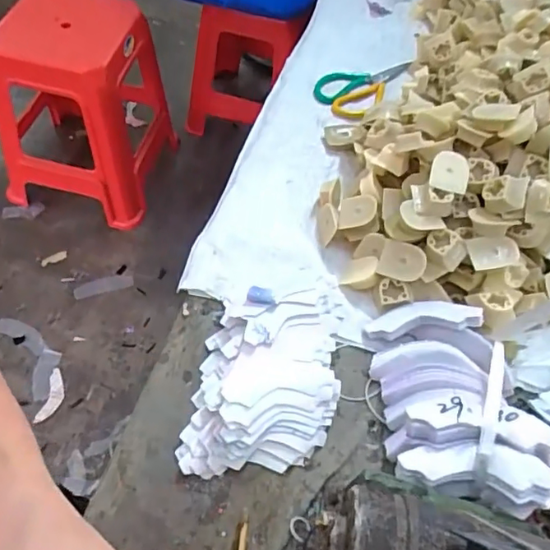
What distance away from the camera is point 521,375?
2.020ft

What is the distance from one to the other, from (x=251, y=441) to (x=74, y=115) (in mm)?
1455

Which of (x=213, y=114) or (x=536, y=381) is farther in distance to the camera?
(x=213, y=114)

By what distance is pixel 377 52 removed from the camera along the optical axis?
1.022 m

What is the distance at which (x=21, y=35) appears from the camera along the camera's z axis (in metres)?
1.215

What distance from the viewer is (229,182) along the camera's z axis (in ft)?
2.453

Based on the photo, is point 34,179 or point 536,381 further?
point 34,179

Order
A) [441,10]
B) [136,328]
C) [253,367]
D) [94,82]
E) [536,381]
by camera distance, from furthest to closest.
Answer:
[136,328] > [94,82] > [441,10] > [536,381] > [253,367]

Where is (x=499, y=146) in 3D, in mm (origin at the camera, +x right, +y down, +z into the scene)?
(261, -150, 651)

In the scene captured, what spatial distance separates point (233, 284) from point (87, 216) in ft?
3.174

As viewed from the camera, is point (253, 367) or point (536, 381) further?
point (536, 381)

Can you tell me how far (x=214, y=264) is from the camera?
2.149ft

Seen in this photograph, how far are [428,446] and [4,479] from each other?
1.288 ft

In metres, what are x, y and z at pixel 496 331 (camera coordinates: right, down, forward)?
(0.230, 0.058, 0.589)

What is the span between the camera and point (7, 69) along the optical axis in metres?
1.147

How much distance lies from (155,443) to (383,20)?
86.0cm

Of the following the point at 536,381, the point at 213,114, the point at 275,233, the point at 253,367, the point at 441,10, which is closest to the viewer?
the point at 253,367

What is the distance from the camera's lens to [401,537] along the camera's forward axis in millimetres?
364

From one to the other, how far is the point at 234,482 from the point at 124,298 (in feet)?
3.134

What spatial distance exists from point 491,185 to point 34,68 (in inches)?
38.76

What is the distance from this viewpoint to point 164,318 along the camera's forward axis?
1.401m

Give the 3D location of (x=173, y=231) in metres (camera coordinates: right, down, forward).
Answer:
(-0.285, -0.123, 1.508)

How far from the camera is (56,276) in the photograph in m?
1.419
